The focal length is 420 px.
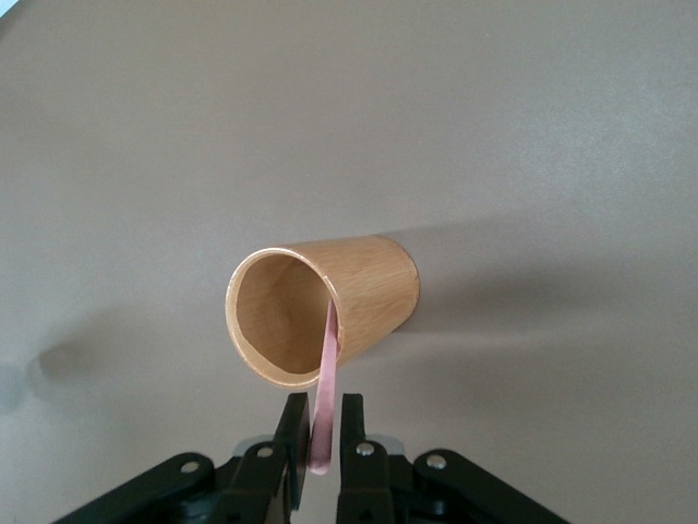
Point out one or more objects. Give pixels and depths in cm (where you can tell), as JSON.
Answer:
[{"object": "orange-brown cup", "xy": [322, 322]}, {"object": "chopstick", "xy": [324, 394], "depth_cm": 17.6}]

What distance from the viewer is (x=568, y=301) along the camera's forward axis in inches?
11.23

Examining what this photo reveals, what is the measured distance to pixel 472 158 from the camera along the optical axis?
30.2cm

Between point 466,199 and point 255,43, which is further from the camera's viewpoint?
point 255,43

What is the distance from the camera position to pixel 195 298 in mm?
439

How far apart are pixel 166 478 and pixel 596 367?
0.908 feet

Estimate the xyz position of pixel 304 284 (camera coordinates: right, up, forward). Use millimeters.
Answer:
(-37, -16, 331)

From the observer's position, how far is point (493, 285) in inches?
12.05

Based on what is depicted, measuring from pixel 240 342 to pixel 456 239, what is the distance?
6.67 inches

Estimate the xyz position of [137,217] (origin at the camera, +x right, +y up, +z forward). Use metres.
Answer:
(-0.236, 0.051, 0.464)

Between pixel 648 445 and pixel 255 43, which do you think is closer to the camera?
pixel 648 445

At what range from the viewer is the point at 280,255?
0.820 feet

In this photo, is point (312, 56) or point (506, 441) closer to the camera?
point (506, 441)

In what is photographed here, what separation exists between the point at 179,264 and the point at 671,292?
42.3cm

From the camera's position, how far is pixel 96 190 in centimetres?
49.1

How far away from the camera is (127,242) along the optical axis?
0.477 m

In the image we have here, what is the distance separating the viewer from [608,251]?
10.70 inches

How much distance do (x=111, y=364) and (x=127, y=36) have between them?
1.230 feet
